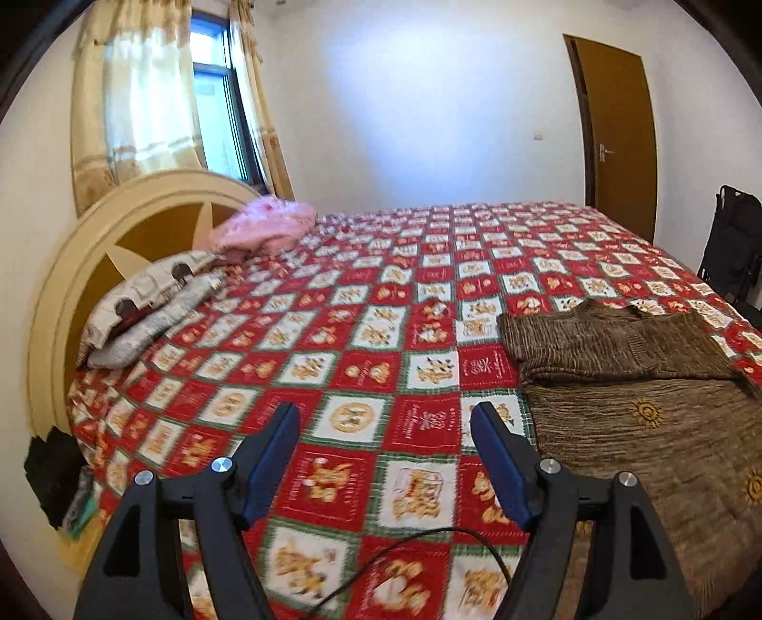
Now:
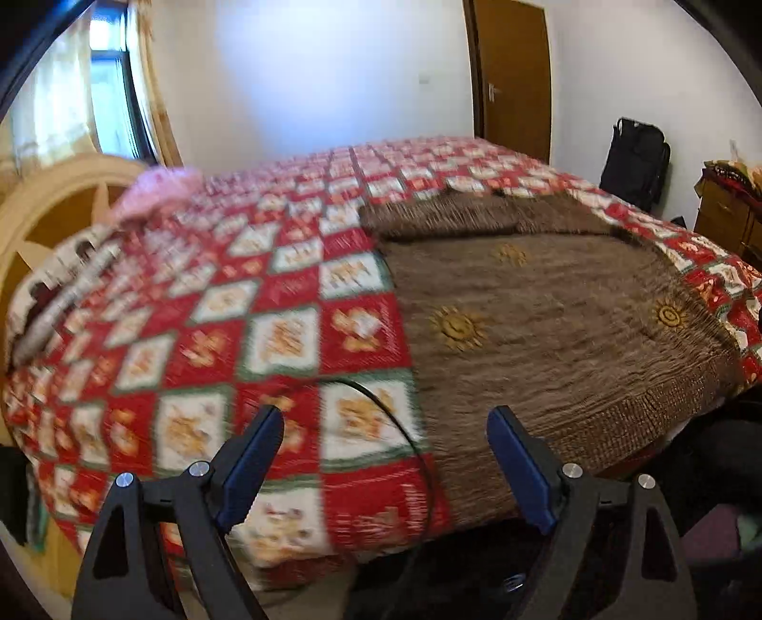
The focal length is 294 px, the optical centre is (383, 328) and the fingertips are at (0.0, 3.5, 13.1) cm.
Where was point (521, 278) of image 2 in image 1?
[652, 447]
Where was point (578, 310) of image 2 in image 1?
[689, 486]
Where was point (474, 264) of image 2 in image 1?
[614, 425]
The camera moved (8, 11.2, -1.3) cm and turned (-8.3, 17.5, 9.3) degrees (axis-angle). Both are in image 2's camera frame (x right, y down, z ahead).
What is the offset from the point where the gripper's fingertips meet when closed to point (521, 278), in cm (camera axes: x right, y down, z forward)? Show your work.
Same point in image 1: (652, 447)
Lens distortion: too large to triangulate
Depth by eye ≈ 31.6 cm
Right of the camera ≈ 16.2 cm
Down from the camera ≈ -5.9 cm
Offset = (right, down, depth) − fingertips = (16.2, -5.9, 31.6) − (0.0, 3.5, 13.1) = (16.2, -9.4, 18.5) cm
Between the fingers? no
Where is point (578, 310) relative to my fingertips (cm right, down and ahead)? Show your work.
Same point in image 1: (689, 486)
Lens distortion: too large to triangulate
Depth by eye ≈ 26.6 cm
Right of the camera ≈ 21.0 cm
Down from the camera ≈ -2.0 cm
Offset = (right, down, depth) − fingertips = (21.0, -2.0, 26.6) − (0.0, 3.5, 13.1) = (21.0, -5.5, 13.5) cm
Between the fingers? no
